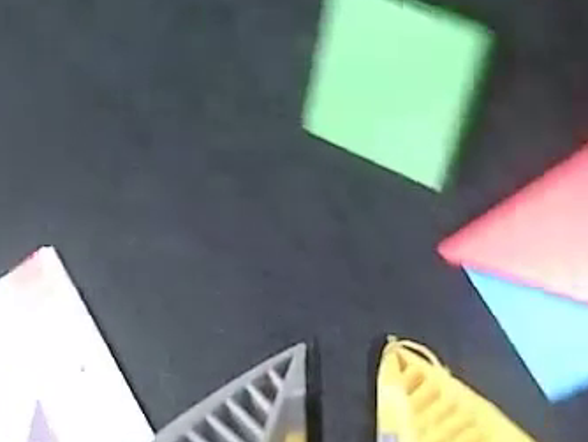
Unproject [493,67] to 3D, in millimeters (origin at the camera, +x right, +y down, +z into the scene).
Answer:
(44, -34, 174)

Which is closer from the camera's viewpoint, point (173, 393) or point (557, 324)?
point (557, 324)

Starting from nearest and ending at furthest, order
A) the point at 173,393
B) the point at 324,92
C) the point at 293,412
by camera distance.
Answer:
the point at 293,412, the point at 324,92, the point at 173,393

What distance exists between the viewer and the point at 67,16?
0.24 metres

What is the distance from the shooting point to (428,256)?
0.19 metres

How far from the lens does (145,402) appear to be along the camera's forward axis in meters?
0.27

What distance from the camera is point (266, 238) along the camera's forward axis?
0.723ft

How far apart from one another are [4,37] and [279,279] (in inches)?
4.53

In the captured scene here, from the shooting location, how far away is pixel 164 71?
0.22 meters

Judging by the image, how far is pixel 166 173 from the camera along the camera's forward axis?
234 mm

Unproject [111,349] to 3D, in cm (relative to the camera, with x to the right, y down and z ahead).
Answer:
(-5.9, 4.2, 26.6)

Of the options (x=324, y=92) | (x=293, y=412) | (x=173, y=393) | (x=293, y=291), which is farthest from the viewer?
(x=173, y=393)

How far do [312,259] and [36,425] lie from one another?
0.14 metres

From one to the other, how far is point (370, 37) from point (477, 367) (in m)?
0.08

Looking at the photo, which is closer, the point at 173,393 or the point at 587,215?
the point at 587,215

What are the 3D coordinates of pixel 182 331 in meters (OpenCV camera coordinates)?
(-0.034, 0.034, 0.247)

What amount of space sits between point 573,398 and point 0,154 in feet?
0.64

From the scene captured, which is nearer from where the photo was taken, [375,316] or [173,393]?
[375,316]

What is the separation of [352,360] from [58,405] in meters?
0.13

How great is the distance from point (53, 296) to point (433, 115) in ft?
0.51

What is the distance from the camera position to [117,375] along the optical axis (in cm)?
26.7

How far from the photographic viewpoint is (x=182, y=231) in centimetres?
23.6

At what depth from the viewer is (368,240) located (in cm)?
20.3
